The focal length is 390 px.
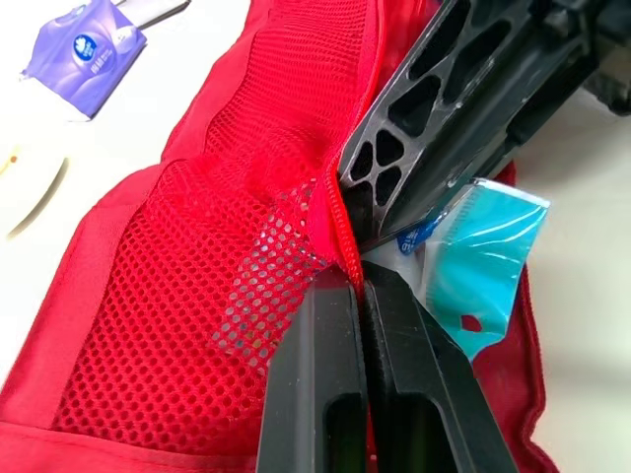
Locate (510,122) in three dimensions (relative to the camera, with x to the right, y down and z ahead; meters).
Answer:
(0.039, -0.024, 0.077)

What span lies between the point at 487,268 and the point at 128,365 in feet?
0.338

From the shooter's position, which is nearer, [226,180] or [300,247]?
[300,247]

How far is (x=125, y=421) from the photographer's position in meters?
0.105

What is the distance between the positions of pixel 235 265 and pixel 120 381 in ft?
0.154

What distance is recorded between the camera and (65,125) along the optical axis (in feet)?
1.372

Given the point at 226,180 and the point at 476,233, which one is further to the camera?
the point at 226,180

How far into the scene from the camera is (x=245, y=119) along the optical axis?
0.180 meters

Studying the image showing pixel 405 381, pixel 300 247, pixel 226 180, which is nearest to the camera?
pixel 405 381

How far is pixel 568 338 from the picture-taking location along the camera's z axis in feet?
0.324

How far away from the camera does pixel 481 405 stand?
56 millimetres

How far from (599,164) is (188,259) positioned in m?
0.134

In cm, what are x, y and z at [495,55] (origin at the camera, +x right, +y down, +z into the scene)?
(3.4, -3.5, 7.3)

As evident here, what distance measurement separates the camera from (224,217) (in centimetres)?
14.0

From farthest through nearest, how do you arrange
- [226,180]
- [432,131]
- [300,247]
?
[226,180]
[300,247]
[432,131]

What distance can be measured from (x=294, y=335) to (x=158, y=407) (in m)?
0.062

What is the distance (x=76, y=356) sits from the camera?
123 mm

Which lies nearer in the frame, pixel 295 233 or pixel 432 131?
pixel 432 131

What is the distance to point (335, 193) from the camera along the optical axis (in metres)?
0.094

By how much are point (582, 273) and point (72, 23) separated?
18.54 inches

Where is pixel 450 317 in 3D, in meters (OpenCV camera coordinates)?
(0.033, 0.019, 0.094)

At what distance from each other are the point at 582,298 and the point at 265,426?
0.091 metres

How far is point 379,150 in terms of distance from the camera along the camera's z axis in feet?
0.294
